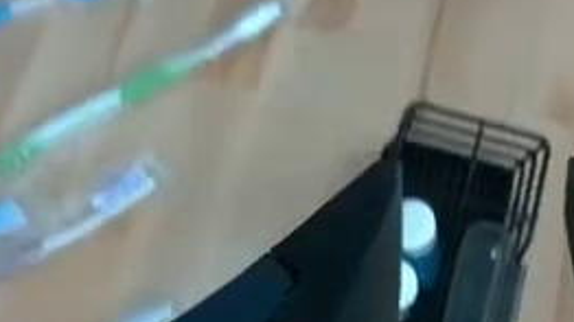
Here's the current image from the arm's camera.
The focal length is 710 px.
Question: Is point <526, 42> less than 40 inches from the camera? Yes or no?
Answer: yes

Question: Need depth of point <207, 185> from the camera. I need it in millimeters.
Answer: 439 millimeters

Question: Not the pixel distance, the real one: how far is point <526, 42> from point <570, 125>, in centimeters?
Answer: 6.2 centimeters

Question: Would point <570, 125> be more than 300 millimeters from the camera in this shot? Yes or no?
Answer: yes

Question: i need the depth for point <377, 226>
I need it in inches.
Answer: 3.2 inches

